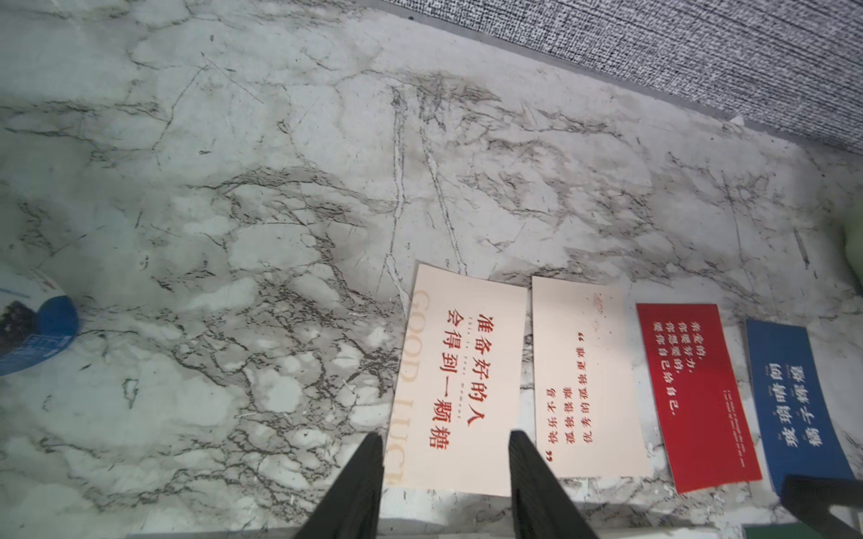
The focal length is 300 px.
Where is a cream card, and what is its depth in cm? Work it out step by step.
Location: (453, 420)
Edge pixels: (398, 375), (519, 387)
Apparent size = sqrt((519 - 398)^2 + (387 - 375)^2) = 122 px
True size ≈ 9.0 cm
Distance = focal length * true size / apparent size = 300 * 9.0 / 122 = 22.1 cm
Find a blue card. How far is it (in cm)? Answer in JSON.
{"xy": [789, 377], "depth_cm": 28.6}
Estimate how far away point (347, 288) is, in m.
0.21
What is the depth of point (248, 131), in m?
0.23
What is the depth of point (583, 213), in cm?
28.1
